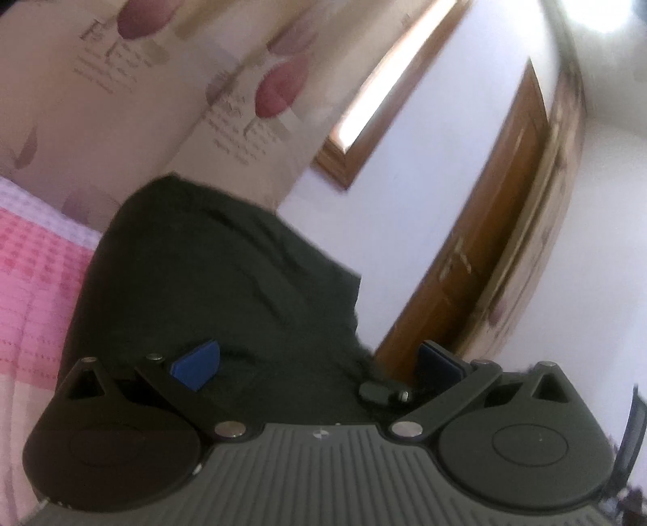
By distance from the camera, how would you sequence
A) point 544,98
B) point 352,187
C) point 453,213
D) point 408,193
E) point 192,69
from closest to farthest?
point 192,69, point 352,187, point 408,193, point 453,213, point 544,98

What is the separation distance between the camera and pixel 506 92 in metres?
0.89

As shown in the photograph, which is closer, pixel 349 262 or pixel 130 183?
pixel 130 183

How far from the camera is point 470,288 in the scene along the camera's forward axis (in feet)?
3.94

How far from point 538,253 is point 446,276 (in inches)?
26.17

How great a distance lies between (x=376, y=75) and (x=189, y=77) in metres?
0.42

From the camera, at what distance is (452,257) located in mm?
1019

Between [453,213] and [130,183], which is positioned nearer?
[130,183]

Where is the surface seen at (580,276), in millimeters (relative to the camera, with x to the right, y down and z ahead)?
(1448, 19, 1228)

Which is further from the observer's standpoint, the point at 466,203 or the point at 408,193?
the point at 466,203

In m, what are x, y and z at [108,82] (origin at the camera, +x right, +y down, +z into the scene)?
(-0.317, -0.285, 0.298)

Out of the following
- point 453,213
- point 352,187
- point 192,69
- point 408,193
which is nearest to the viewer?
point 192,69

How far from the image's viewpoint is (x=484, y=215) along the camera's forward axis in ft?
3.52

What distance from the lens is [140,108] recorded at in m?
0.36

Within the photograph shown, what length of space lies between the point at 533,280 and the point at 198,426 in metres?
1.64

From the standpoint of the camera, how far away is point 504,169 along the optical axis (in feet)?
3.48

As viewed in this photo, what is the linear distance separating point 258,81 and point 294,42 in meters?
0.10

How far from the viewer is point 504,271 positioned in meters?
1.15

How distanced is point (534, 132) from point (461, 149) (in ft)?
2.69

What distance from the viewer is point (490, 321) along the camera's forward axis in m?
1.14

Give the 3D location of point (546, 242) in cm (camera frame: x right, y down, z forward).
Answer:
(118.2, -16.3, 126.2)

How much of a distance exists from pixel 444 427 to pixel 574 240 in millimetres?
1939

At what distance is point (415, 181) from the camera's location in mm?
791
